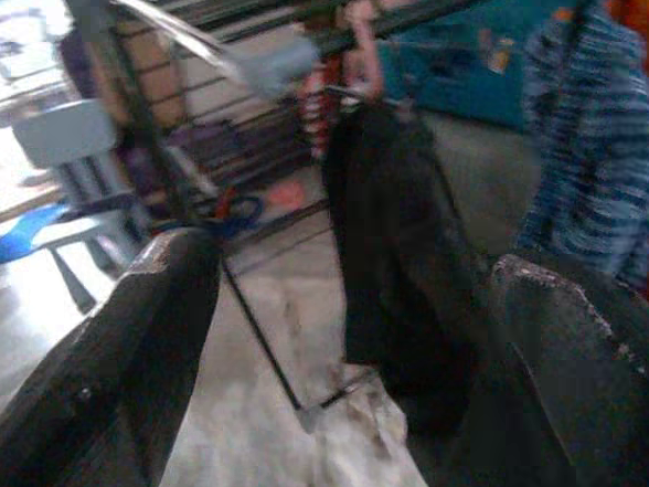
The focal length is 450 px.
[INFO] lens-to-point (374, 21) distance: 303mm
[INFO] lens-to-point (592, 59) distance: 407mm
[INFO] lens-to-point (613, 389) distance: 66mm
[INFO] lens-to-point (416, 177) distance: 322mm
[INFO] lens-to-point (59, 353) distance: 62mm
